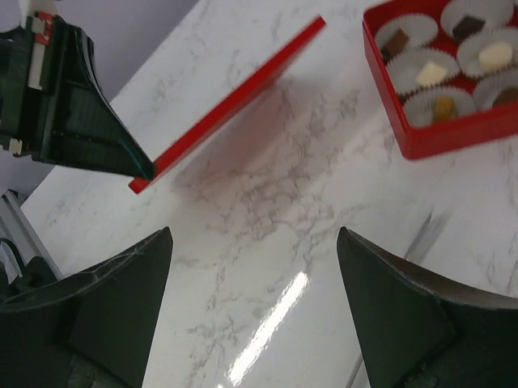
The white paper cup at (418,108): nearer than 100 millimeters to the end effector's fingertips? Reply YES or NO.
NO
Could you estimate how far the red box at (486,125) is from the camera? (Unit: millimetres) Just the number.
312
Checking alignment with the red box at (486,125): does the arm go left or right?
right
